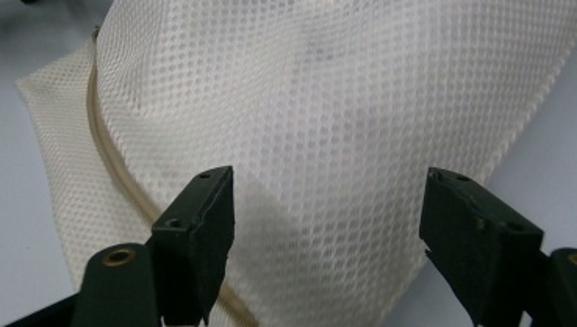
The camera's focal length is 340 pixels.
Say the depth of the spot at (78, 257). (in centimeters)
19.2 cm
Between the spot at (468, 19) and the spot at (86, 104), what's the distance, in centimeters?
25.2 cm
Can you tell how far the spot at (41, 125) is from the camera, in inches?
9.9 in
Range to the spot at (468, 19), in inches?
5.7 in
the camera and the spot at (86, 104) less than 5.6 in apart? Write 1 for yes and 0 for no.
0
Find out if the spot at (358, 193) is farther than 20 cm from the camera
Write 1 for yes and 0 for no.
0
